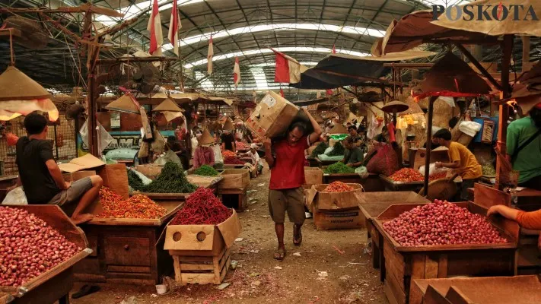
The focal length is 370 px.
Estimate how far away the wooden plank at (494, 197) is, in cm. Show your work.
Edges: (473, 191), (510, 204)
Actual span ≈ 36.8 cm
Span in the image = √((510 - 473)² + (204 - 191)²) = 39 px
Distance = focal length × actual span / span in the image = 370 × 36.8 / 39 = 349.1 cm
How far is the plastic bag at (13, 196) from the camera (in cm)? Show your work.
Edges: (1, 202), (27, 202)
Actual span ≈ 28.1 cm
Span in the image = 27 - 1 = 26 px
Distance = focal length × actual span / span in the image = 370 × 28.1 / 26 = 399.9 cm
